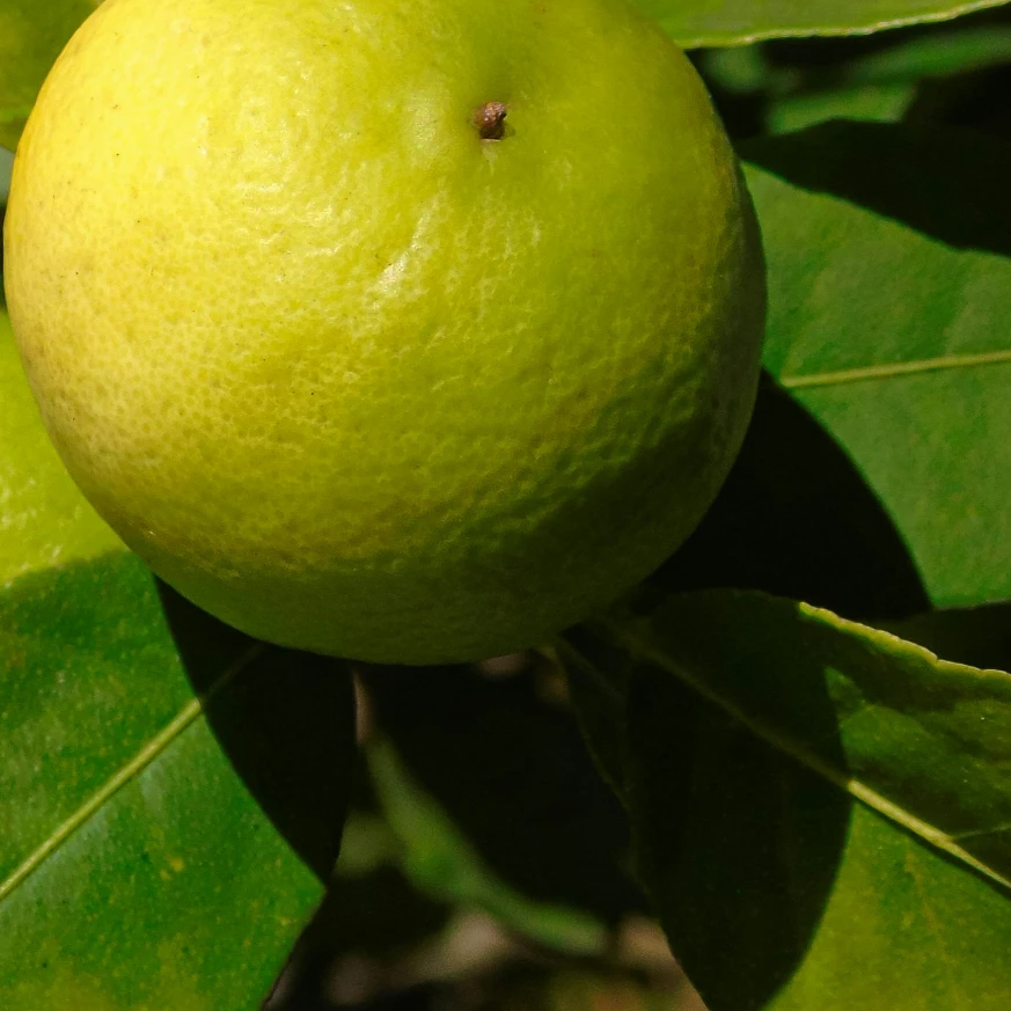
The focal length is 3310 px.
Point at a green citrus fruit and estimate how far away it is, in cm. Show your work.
Pixel: (382, 279)
Endpoints: (109, 0), (656, 558)
Apparent span = √((656 - 109)² + (558 - 0)²) = 781 px
Actual span ≈ 6.3 cm
Depth = focal length × actual span / apparent span = 3310 × 6.3 / 781 = 26.7 cm
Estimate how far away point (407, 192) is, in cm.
26.4
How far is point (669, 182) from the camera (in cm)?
27.2
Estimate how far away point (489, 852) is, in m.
0.465
